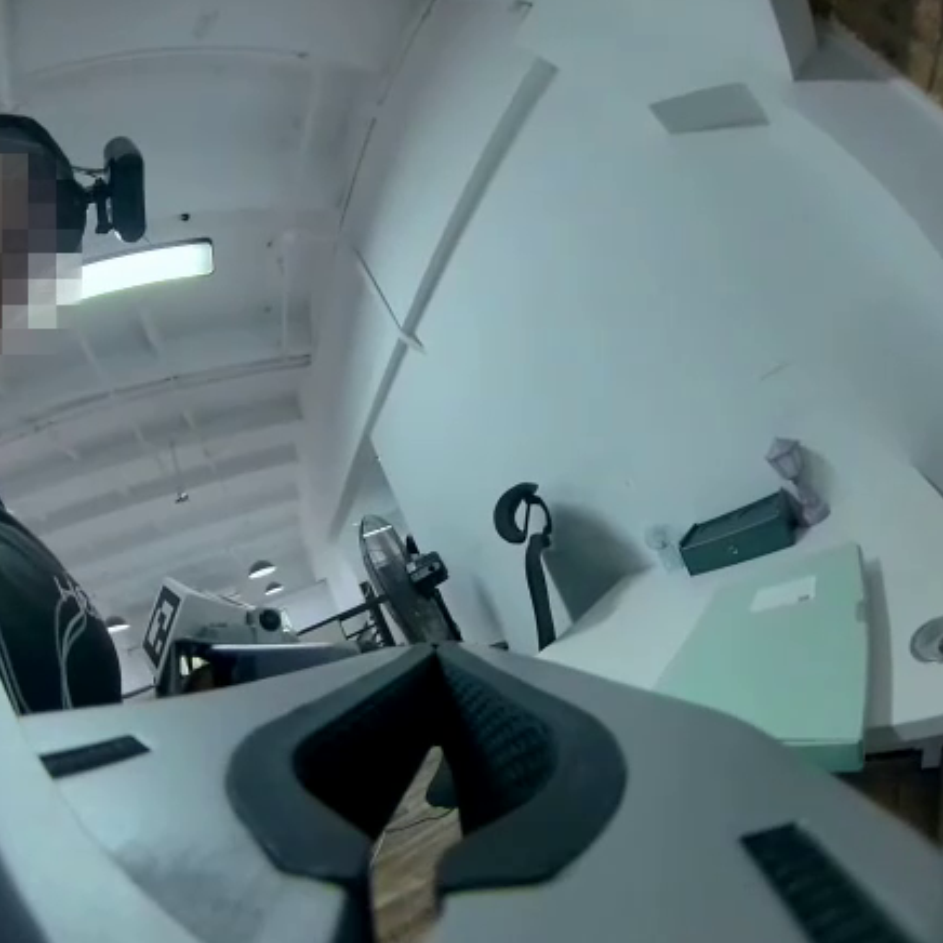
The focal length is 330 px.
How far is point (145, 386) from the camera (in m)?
2.28
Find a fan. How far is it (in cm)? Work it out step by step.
Location: (407, 576)
Edge pixels: (382, 597), (440, 560)
Size in pixels = √((440 − 382)² + (597 − 560)²) = 69 px
True size ≈ 31.3 cm
Distance = focal length × true size ÷ size in pixels = 330 × 31.3 ÷ 69 = 149.7 cm
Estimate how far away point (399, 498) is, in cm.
222.0
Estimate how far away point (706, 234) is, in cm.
50.2
